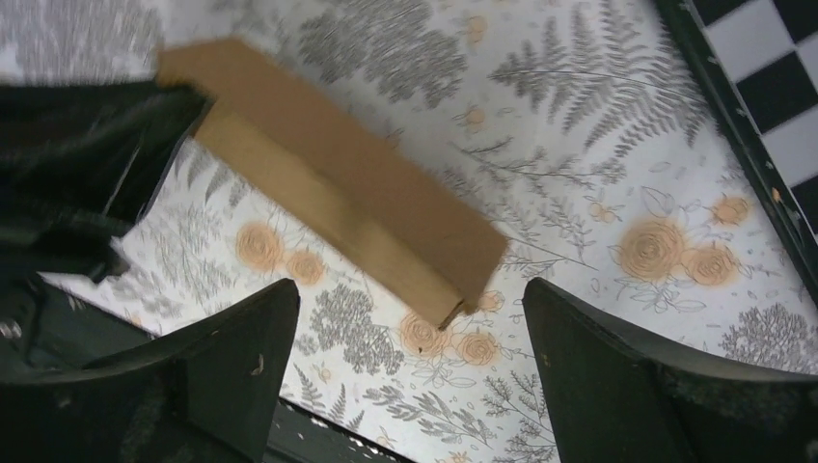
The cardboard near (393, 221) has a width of 5.9 cm.
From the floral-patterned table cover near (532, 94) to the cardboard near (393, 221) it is 15.9 cm.
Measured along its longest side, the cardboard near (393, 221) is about 17.9 cm.
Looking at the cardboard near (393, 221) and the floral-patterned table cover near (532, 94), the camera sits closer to the cardboard.
